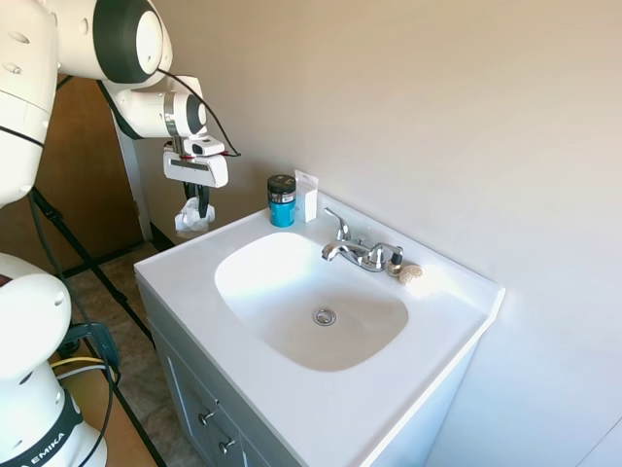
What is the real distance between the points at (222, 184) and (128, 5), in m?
0.543
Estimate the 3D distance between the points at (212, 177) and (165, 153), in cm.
16.8
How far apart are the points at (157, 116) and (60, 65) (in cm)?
36.4
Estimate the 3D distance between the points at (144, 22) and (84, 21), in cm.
5.9
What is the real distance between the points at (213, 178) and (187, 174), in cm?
9.4
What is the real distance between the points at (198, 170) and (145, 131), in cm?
16.4
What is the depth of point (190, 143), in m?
0.897
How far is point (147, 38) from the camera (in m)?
0.426
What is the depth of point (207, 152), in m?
0.887
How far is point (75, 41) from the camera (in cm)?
40.2
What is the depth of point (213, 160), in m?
0.902
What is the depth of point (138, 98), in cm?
78.9
